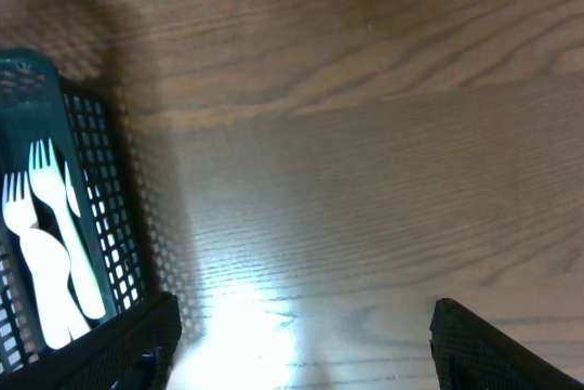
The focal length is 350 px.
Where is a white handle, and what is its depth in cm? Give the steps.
Pixel: (85, 286)
Edges: (59, 207), (96, 319)
Size in pixels = √((96 - 59)² + (319 - 207)²) = 118 px
Physical size ≈ 10.2 cm
Distance from the camera = focal length · physical size / size in pixels = 350 · 10.2 / 118 = 30.3 cm
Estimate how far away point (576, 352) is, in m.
0.333
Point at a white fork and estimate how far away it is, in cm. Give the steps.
Pixel: (44, 174)
Edges: (35, 143), (91, 317)
Size in pixels = √((91 - 35)² + (317 - 143)²) = 183 px
Physical size ≈ 15.5 cm
Distance from the camera = focal length · physical size / size in pixels = 350 · 15.5 / 183 = 29.6 cm
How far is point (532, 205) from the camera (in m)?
0.310
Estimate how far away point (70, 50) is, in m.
0.285
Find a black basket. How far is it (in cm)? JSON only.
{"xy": [23, 106], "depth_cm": 28.4}
